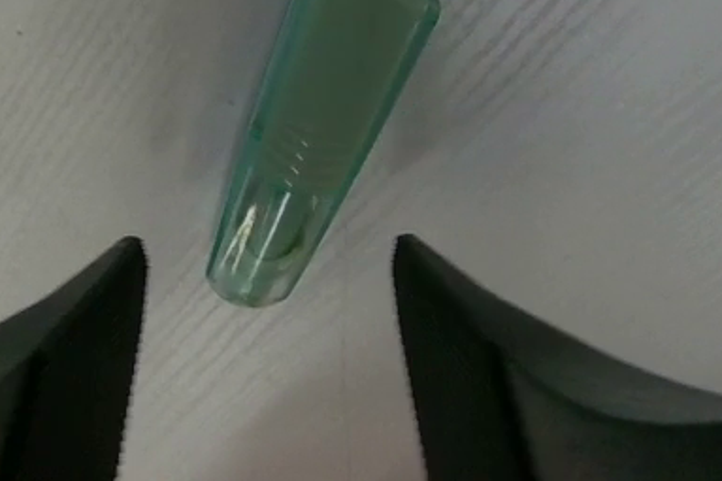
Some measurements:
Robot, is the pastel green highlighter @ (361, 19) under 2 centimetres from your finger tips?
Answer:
nope
